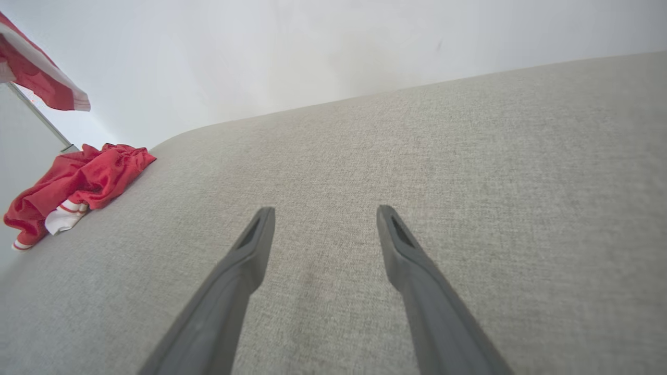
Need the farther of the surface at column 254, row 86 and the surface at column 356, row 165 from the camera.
surface at column 254, row 86

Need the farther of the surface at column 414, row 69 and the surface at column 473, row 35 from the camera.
surface at column 414, row 69

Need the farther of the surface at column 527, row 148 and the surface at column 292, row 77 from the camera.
surface at column 292, row 77

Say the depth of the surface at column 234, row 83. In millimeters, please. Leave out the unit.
594

